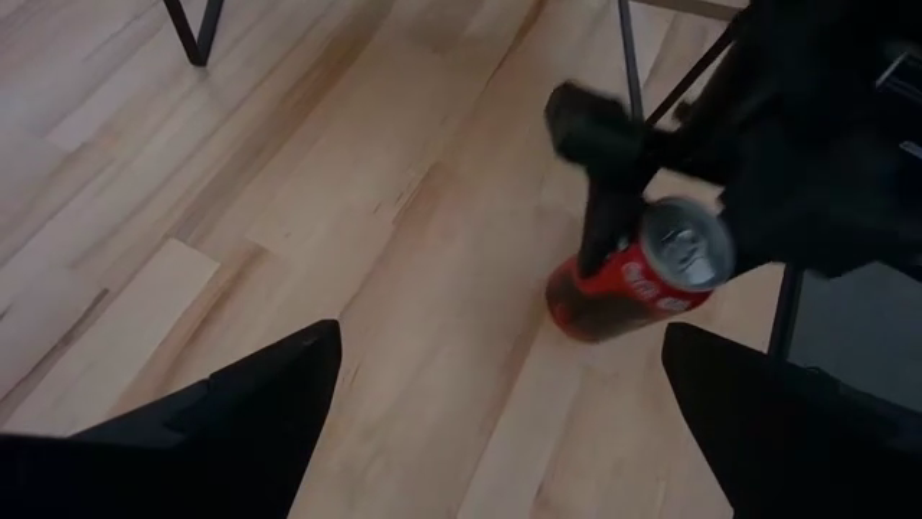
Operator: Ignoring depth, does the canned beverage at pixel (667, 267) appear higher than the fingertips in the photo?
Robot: yes
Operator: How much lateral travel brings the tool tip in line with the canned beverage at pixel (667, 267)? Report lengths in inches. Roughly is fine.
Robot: 4 right
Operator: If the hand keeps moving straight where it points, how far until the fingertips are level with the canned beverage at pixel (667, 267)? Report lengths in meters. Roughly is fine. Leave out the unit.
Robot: 0.13
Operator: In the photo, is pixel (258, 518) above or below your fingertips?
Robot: below
